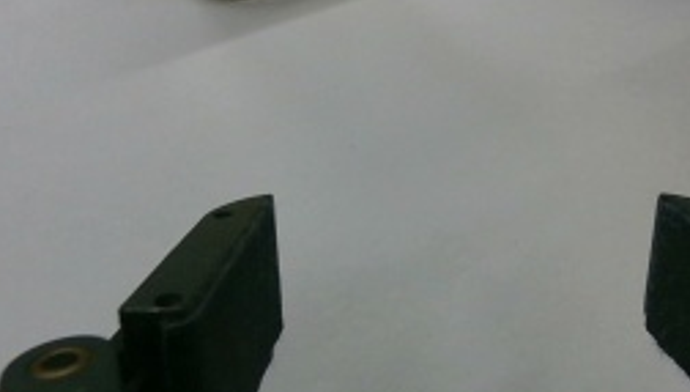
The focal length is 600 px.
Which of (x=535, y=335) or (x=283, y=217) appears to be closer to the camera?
(x=535, y=335)

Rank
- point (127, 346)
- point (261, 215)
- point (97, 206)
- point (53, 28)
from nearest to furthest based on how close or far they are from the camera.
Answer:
point (127, 346)
point (261, 215)
point (97, 206)
point (53, 28)

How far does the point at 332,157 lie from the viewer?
0.22m

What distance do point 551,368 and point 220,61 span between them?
0.19m

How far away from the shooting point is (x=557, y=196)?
7.62 inches

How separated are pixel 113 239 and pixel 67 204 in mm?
27

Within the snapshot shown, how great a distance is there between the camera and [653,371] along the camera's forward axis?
0.15 m

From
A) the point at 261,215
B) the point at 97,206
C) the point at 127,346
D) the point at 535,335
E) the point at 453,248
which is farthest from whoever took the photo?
the point at 97,206

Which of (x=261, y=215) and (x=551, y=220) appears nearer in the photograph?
(x=261, y=215)

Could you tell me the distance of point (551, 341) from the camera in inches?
6.24

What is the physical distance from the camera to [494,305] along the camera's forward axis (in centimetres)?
16.8

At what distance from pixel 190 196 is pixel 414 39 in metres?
0.12

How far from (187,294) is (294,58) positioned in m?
0.20

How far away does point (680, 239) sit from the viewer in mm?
86

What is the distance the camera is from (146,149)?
0.760ft

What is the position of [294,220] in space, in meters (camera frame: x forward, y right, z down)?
(0.200, -0.016, 0.008)

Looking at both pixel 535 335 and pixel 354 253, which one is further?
pixel 354 253

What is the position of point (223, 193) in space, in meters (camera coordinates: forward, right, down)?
(0.212, -0.041, -0.001)

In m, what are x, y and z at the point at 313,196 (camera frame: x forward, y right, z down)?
(0.206, -0.010, 0.000)

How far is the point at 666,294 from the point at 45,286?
0.577ft

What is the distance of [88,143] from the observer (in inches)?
9.35

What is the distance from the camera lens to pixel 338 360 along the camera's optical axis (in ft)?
0.54

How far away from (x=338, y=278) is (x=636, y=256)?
0.09m
